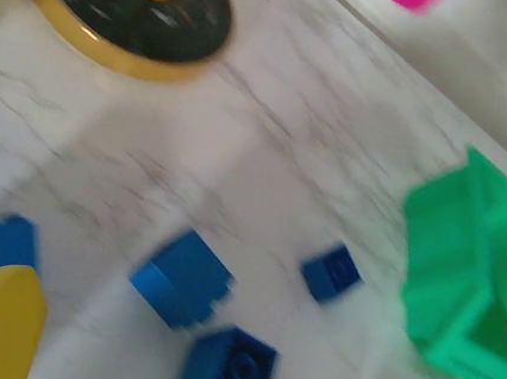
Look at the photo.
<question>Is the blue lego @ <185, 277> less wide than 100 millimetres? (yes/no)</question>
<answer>Yes</answer>
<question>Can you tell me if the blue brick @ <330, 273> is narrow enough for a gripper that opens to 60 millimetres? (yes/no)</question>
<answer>Yes</answer>
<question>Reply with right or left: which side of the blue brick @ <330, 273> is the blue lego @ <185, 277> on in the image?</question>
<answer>Left</answer>
